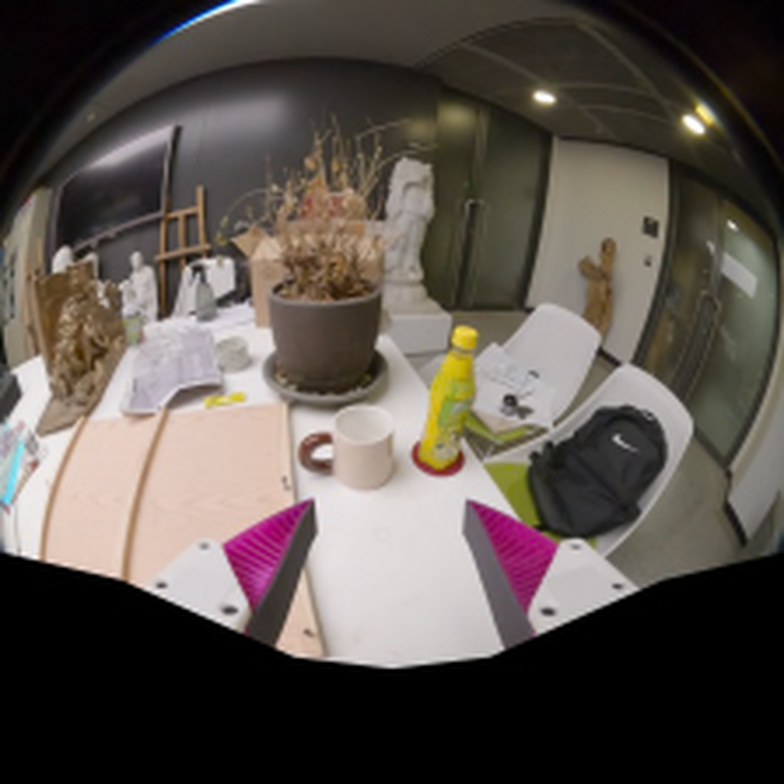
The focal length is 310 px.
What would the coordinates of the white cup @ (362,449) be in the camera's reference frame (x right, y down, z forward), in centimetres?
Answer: (-3.9, 7.6, 39.1)
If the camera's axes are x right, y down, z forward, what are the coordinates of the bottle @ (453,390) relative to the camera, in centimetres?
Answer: (7.9, -0.1, 39.4)
